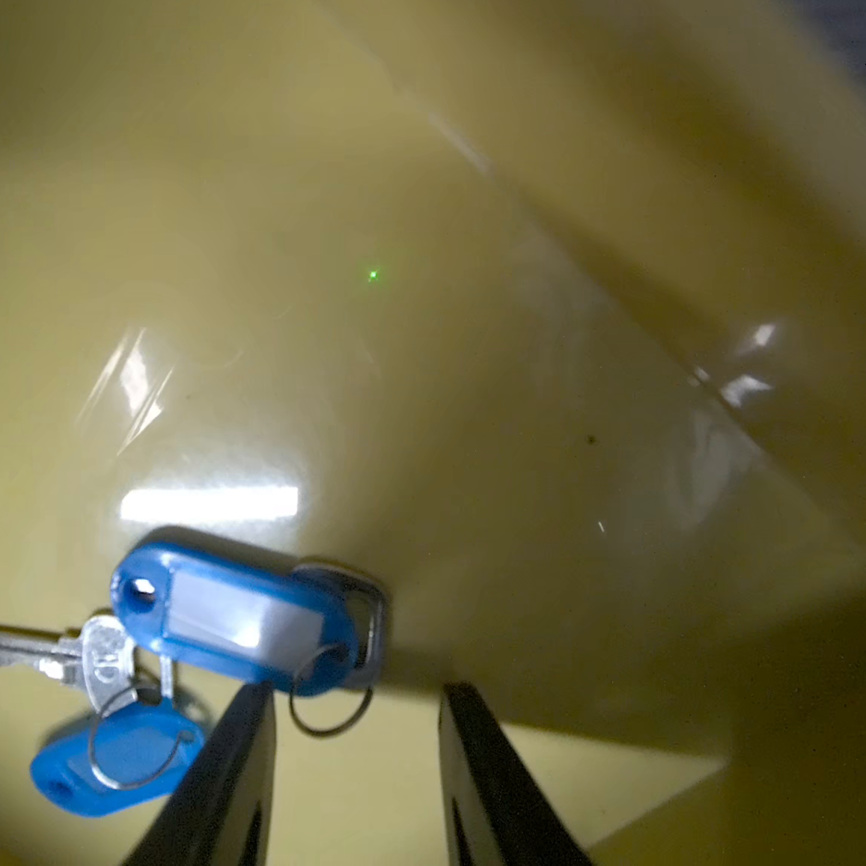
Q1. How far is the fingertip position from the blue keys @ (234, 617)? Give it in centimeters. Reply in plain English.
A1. Right now, the blue keys @ (234, 617) is 3.1 cm from the gripper tips.

